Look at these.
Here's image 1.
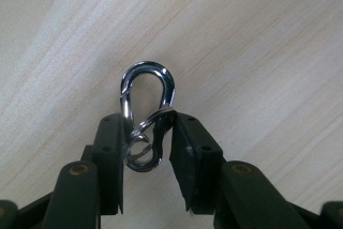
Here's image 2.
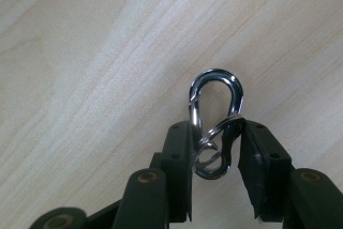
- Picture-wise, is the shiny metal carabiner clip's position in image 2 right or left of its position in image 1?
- Right.
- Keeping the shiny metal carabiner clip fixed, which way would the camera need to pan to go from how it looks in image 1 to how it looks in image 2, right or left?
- Left.
